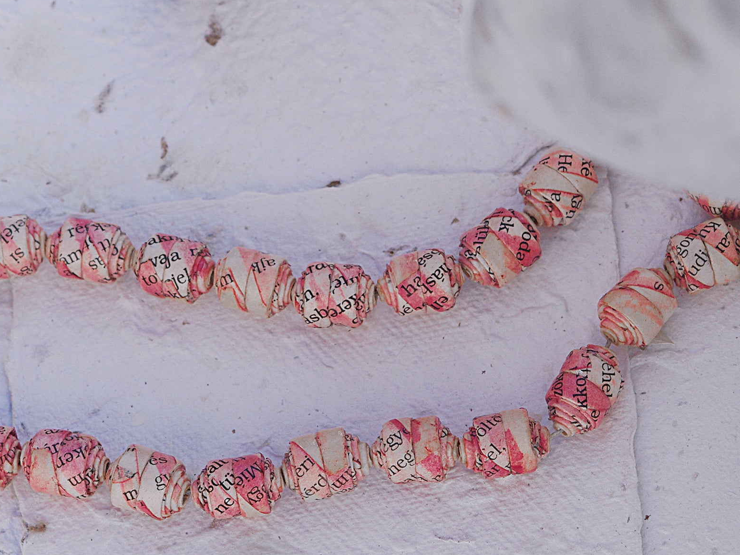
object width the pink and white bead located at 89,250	1.1 centimetres
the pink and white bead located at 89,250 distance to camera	26.9 centimetres
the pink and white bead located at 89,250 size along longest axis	1.7 centimetres
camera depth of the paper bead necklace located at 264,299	26.6 centimetres
